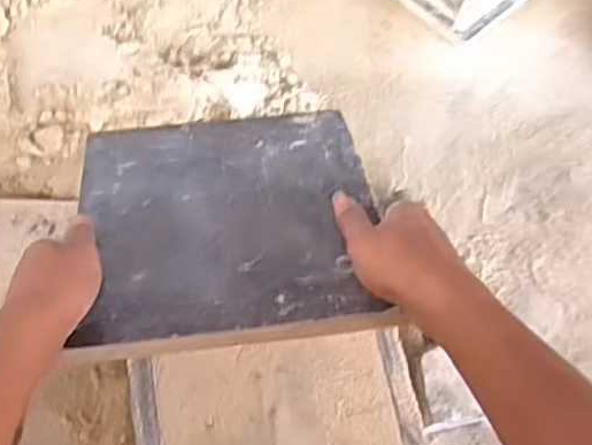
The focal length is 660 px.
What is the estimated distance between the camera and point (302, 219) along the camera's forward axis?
0.504 meters

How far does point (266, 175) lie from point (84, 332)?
20.2cm

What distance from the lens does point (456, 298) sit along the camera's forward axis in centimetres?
39.0

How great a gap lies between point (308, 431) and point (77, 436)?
0.248 meters

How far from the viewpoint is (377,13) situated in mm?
879

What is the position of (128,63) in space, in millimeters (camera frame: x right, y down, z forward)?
(-196, -185, 759)

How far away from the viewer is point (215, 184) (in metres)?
0.535

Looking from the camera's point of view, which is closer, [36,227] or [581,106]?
[36,227]

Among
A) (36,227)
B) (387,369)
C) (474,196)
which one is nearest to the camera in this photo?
(387,369)

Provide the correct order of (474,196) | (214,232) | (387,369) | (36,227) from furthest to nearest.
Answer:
(474,196) > (36,227) > (387,369) > (214,232)

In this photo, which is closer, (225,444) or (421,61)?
(225,444)

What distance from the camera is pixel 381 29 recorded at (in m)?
0.869

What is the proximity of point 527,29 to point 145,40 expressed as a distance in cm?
48.1

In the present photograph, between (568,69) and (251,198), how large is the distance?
52.8 cm

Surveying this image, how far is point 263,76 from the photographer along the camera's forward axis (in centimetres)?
81.1

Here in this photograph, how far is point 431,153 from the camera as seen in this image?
0.810 meters

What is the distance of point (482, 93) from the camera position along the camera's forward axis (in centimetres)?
83.7

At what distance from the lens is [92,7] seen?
80.6cm

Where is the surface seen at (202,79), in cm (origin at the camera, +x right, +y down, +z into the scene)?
(-10.5, -16.0, 73.8)

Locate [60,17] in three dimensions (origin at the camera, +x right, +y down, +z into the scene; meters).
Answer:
(-0.292, -0.253, 0.799)

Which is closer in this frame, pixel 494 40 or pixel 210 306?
pixel 210 306

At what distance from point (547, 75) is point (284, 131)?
0.425 m

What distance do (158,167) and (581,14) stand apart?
0.635 meters
